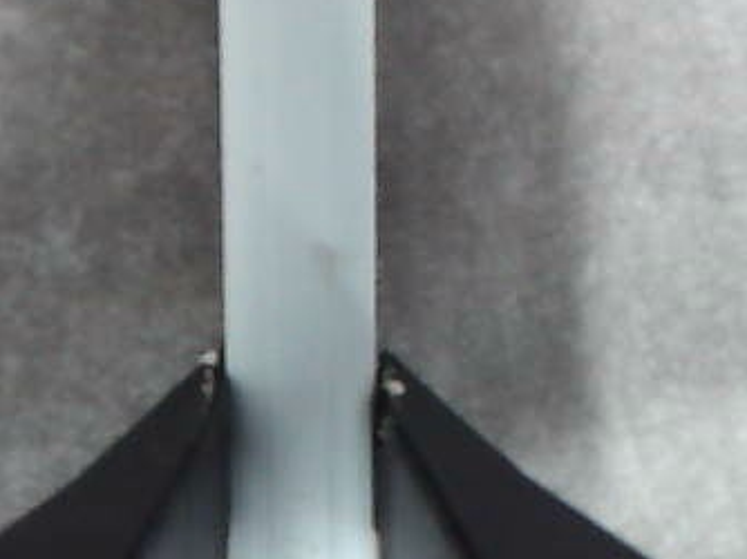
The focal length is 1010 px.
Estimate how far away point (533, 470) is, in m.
0.139
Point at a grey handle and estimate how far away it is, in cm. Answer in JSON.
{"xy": [289, 162], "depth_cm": 11.4}
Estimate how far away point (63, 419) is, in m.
0.131
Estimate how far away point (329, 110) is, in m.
0.114
